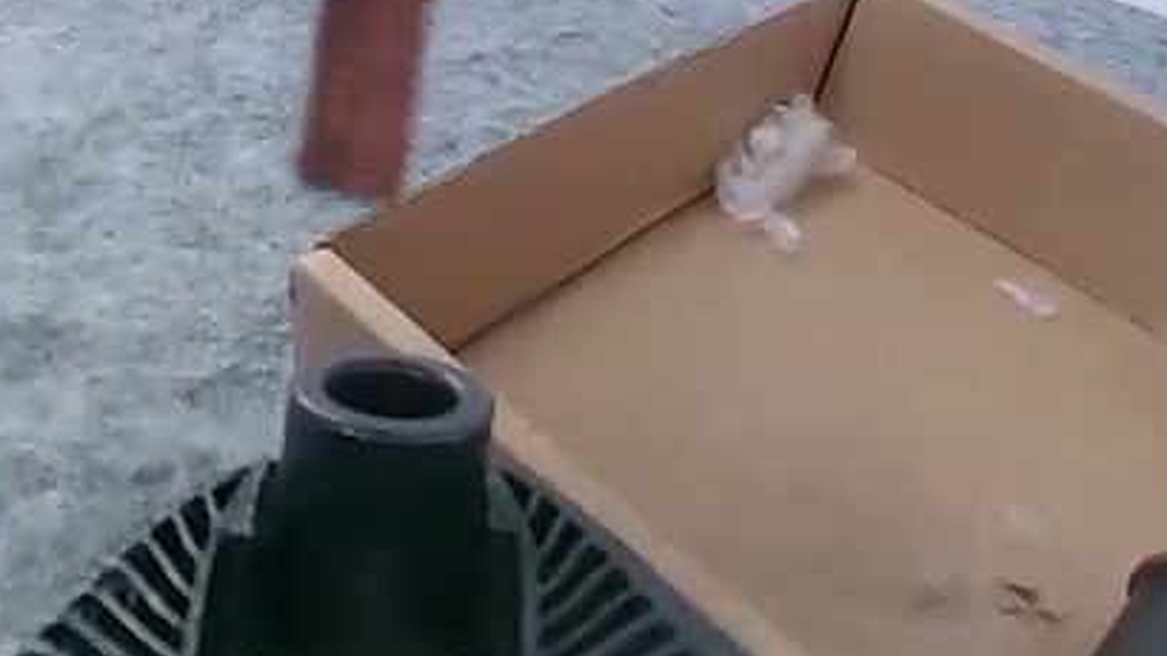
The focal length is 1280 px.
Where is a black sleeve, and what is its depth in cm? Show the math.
Position in the image: (372, 520)
Edge pixels: (261, 566), (489, 566)
Apparent size = 489 - 261 = 228 px
Physical size ≈ 2.1 cm
Distance = focal length × physical size / apparent size = 1280 × 2.1 / 228 = 11.8 cm
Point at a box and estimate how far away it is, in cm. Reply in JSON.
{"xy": [851, 375], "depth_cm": 22.7}
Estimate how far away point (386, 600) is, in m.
0.114
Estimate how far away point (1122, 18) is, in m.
0.383
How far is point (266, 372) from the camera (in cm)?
21.2
